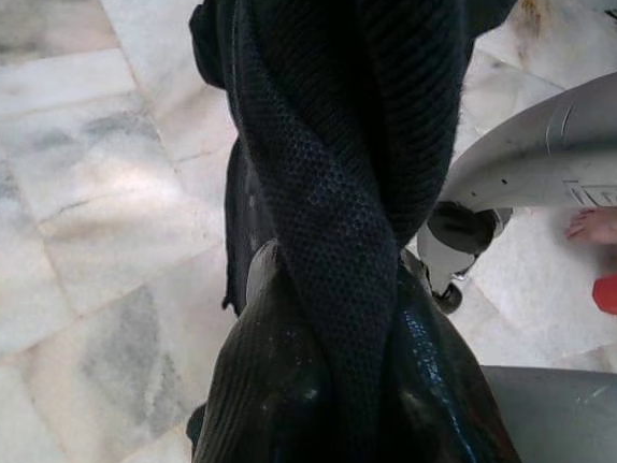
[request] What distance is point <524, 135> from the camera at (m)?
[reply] 0.374 meters from the camera.
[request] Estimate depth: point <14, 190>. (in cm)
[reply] 80.6 centimeters from the camera.
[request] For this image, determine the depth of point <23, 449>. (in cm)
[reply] About 69.7 centimeters from the camera.
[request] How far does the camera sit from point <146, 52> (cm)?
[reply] Depth: 91.9 centimeters.
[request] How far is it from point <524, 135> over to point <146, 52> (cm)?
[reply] Straight line: 82.4 centimeters.
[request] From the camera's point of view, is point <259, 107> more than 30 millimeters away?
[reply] yes
